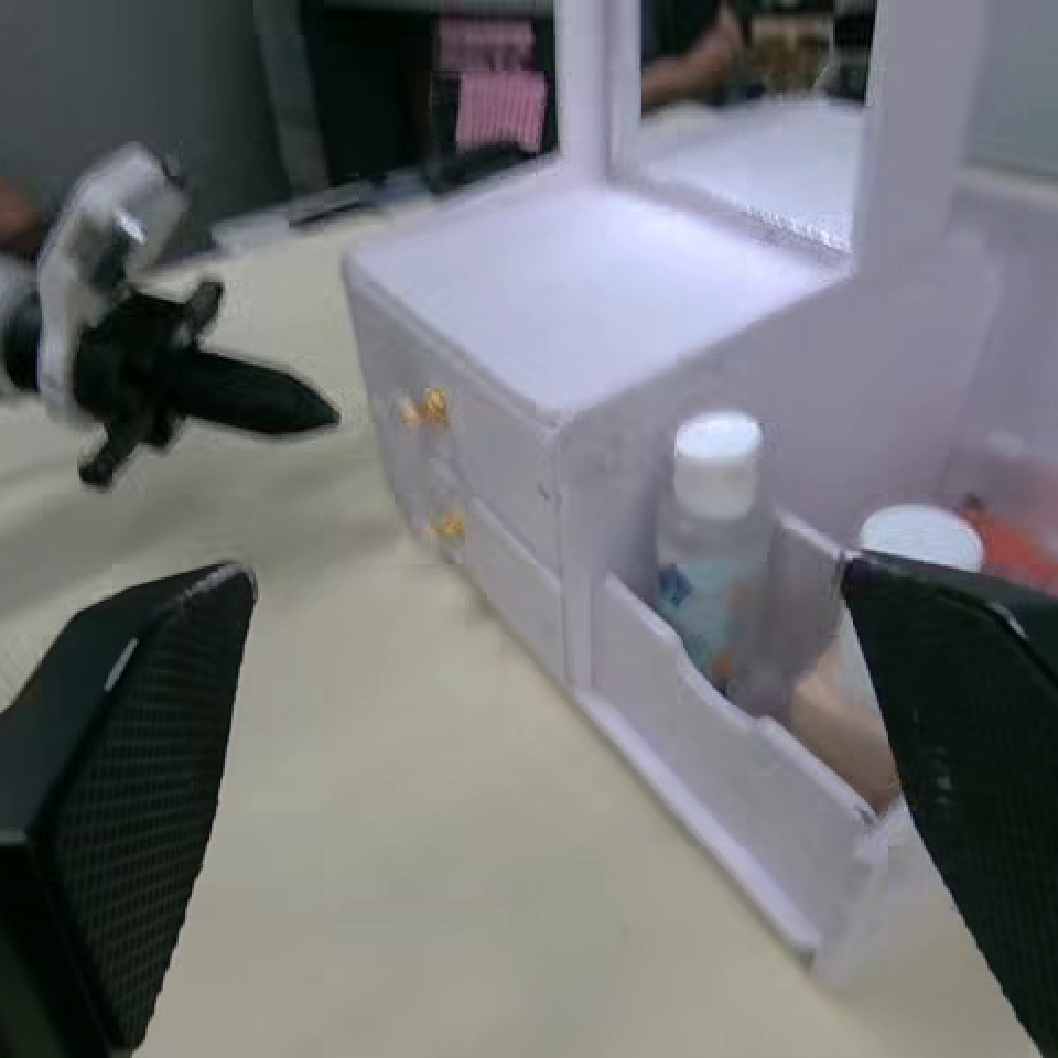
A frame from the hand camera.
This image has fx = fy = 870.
A grasp on the white cap @ [721, 441] requires a jaw opening of about 21 millimetres.
Seen from the camera, the bottle @ [717, 516] lies at a depth of 229 millimetres.
